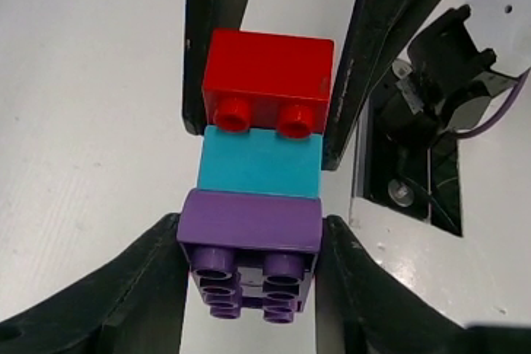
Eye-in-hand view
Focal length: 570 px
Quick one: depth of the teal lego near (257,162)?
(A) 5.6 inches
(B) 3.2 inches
(A)
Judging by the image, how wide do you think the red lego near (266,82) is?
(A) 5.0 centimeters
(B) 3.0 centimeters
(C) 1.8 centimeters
(B)
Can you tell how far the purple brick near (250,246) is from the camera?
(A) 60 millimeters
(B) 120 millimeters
(B)
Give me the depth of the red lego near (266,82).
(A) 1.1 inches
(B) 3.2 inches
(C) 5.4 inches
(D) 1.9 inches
(C)
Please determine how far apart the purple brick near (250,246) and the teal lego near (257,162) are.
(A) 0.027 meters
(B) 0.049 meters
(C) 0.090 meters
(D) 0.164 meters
(A)
